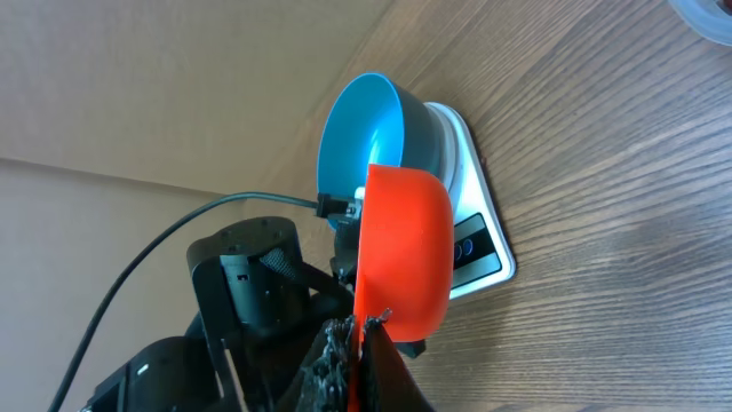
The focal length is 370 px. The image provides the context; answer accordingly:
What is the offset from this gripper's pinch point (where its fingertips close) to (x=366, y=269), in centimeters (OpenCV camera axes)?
(0.1, -1.6, 1.1)

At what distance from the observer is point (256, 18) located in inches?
21.46

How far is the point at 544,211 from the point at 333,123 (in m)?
0.246

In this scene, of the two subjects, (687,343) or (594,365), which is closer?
(687,343)

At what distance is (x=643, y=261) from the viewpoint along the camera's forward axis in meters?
0.246

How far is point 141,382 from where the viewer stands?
0.224 m

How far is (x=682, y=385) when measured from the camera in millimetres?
222

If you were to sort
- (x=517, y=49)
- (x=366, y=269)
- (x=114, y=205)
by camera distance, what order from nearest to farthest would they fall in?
1. (x=366, y=269)
2. (x=517, y=49)
3. (x=114, y=205)

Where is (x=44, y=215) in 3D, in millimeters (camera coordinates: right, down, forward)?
(-697, 25, 804)

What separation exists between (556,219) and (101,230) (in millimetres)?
946

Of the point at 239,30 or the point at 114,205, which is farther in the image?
the point at 114,205

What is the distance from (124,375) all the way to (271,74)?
20.82 inches

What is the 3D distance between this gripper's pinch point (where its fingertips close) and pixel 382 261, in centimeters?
2.3

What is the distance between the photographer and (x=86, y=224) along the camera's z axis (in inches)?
33.10

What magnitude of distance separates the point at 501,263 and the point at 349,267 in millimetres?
131

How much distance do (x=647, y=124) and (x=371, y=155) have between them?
273mm

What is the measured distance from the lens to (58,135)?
71.7 centimetres

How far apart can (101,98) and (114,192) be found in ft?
1.055

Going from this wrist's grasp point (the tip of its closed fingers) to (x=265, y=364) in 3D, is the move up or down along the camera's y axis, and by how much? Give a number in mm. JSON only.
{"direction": "down", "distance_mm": 66}

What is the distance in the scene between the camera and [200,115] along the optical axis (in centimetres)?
71.3

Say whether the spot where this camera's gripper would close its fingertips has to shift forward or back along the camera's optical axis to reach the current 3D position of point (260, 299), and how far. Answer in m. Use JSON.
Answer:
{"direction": "forward", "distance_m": 0.125}

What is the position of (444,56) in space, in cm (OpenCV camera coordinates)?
(9.5, -17.2, 43.3)

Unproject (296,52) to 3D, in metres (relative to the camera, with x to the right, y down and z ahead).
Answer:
(-0.109, -0.250, 0.609)

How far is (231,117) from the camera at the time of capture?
2.395 ft

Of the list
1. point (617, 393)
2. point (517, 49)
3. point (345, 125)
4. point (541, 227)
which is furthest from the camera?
point (345, 125)

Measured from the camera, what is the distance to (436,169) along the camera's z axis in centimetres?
35.1

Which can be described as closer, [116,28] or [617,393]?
[617,393]
